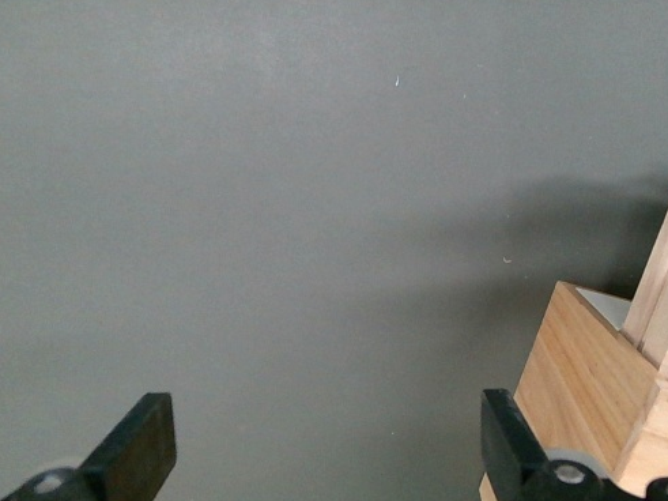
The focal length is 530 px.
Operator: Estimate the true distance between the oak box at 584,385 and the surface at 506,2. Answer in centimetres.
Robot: 33.6 cm.
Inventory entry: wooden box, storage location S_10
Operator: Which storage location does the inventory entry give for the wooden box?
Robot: The entry gives storage location S_10.
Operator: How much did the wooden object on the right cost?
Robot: I can't tell its price from the photo.
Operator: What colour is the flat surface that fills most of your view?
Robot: Grey
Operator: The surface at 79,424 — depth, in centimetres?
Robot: 62.0 cm.
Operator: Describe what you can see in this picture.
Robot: A plain surface with a few tiny pale specks takes up most of the view, with a light wooden object at the lower right and two dark gripper fingers at the bottom edge.
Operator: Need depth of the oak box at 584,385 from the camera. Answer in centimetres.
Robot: 41.2 cm.
